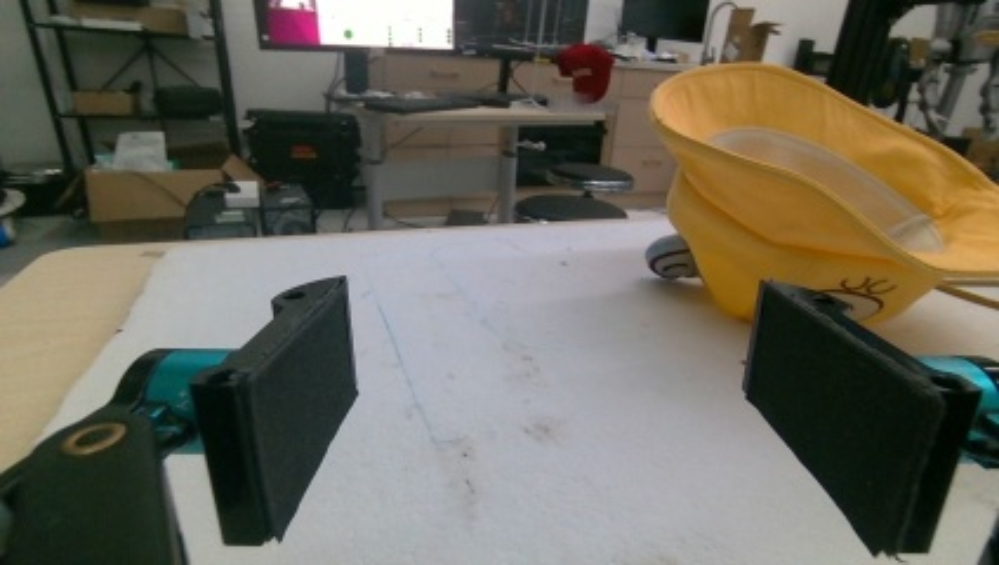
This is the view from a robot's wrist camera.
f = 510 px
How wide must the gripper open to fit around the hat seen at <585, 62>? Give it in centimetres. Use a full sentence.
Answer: Width-wise, the hat seen at <585, 62> comes in at 14.4 cm.
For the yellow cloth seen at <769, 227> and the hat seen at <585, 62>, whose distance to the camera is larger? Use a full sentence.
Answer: Of the yellow cloth seen at <769, 227> and the hat seen at <585, 62>, the camera is farther from the hat.
